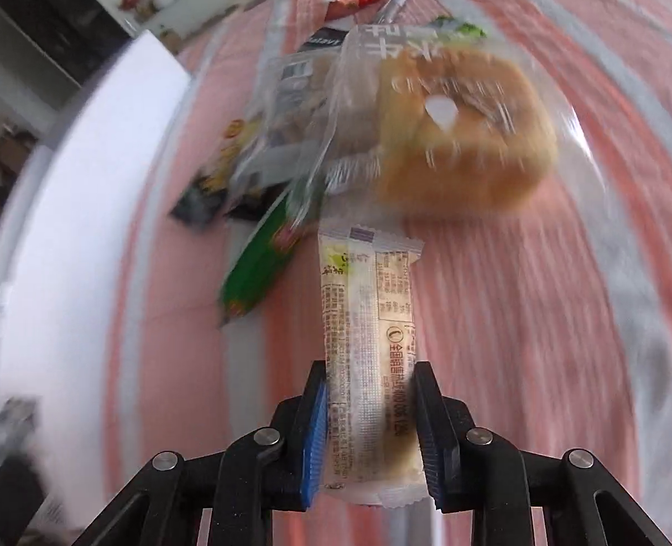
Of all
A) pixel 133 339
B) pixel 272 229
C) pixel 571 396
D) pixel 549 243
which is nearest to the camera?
pixel 571 396

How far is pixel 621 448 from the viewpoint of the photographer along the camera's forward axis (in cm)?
8.0

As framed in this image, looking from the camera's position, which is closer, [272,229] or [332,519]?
[332,519]

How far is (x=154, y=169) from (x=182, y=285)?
0.521 feet

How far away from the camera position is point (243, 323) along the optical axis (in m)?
0.171

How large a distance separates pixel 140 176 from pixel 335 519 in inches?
12.72

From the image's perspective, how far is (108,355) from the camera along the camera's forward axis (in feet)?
0.723

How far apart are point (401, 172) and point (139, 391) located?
0.677ft

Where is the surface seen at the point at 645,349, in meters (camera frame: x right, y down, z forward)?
(0.119, 0.029, 0.089)

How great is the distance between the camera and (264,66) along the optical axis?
0.910 ft

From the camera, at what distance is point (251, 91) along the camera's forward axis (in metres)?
0.265

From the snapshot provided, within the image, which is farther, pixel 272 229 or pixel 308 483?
pixel 272 229

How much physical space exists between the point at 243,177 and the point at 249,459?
15.5cm

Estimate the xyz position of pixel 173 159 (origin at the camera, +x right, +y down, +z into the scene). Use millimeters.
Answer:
(-149, -103, 275)

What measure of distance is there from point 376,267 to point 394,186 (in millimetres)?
32

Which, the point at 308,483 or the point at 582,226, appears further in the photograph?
the point at 582,226

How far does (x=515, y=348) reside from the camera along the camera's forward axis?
0.374 ft

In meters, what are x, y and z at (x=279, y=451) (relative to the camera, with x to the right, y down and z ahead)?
(-0.015, 0.045, 0.078)

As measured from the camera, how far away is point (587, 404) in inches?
3.69

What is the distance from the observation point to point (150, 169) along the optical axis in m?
0.292

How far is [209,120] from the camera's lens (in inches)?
10.84

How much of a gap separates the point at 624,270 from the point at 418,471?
0.116 metres

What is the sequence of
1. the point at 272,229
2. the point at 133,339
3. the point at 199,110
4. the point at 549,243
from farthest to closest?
the point at 199,110 → the point at 133,339 → the point at 272,229 → the point at 549,243
